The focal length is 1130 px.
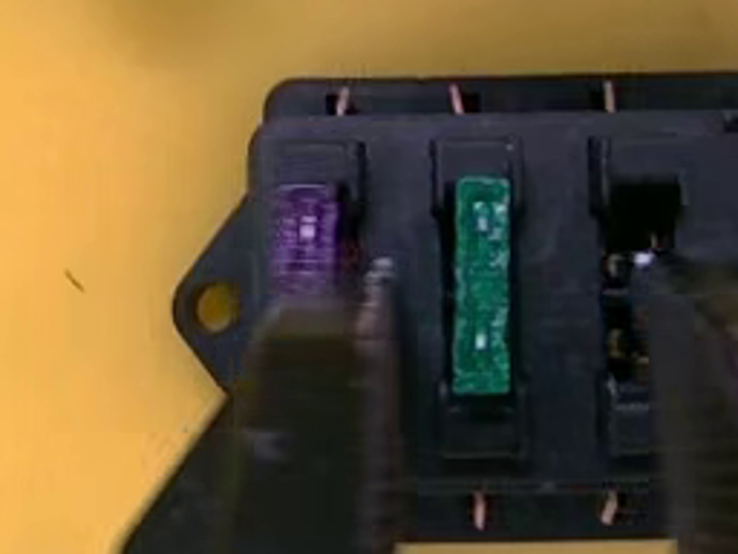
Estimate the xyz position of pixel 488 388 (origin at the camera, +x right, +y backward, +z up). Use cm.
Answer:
(1.1, -10.0, -1.0)

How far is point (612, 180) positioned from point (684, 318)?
0.68 inches

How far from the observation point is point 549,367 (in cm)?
10.2

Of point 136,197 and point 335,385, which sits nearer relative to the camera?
point 335,385

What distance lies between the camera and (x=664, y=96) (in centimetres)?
11.7

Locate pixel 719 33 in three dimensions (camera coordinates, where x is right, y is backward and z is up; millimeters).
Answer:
(40, -126, 28)

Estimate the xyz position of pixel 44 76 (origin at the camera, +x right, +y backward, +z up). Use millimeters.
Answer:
(-35, -123, 22)

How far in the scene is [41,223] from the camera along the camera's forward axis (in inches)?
4.80

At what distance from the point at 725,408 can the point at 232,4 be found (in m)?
0.07

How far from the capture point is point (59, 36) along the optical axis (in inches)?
4.84

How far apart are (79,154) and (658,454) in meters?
0.07

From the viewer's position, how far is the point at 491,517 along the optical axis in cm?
11.4

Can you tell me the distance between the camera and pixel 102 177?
4.82 inches

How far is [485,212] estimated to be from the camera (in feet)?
0.34

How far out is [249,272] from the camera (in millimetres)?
118

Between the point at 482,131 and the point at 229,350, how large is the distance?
3.6 cm

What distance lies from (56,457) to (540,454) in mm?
52

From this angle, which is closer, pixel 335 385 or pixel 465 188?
pixel 335 385

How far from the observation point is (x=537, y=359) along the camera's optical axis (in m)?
0.10
